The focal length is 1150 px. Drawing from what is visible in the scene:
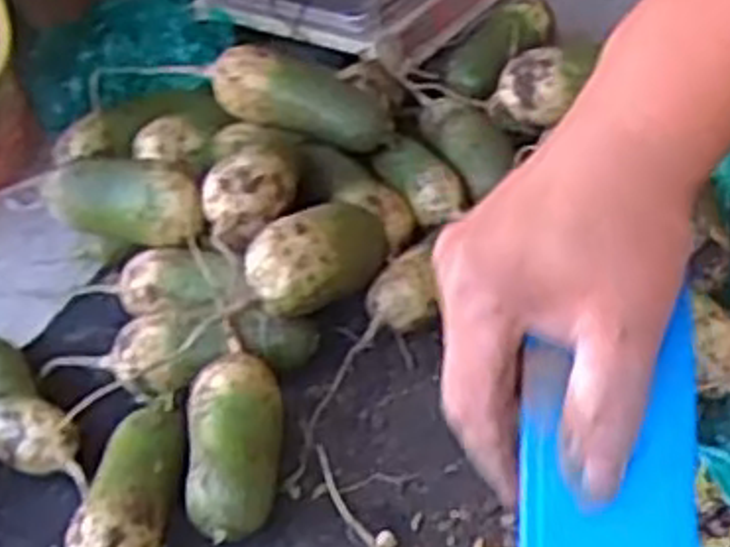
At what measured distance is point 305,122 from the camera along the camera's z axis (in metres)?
1.10

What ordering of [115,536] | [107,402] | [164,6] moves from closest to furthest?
[115,536] < [107,402] < [164,6]

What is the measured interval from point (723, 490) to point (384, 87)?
542mm

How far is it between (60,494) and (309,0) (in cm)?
59.4

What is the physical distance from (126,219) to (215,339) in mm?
154

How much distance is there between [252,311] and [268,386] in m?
0.07

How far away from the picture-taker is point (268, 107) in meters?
1.09

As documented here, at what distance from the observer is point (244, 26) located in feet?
4.24

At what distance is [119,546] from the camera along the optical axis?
31.47 inches

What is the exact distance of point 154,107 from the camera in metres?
1.20

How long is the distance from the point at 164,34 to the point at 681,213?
96.8 centimetres

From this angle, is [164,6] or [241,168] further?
[164,6]

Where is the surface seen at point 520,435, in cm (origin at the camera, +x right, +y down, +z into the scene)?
(5.3, 5.5, 38.4)

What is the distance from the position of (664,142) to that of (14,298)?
33.62 inches

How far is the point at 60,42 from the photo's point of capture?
1229mm

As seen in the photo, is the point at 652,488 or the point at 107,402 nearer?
the point at 652,488

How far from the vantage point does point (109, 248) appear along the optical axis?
107.7 centimetres

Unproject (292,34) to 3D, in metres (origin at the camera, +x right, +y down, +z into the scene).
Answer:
(-0.076, -0.256, 1.265)

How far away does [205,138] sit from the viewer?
3.695 ft

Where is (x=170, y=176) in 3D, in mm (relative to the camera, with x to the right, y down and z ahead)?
(-164, -82, 1002)

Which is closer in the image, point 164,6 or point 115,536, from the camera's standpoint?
point 115,536

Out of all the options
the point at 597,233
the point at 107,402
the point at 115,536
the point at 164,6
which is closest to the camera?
the point at 597,233

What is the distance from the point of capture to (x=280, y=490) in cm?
85.9
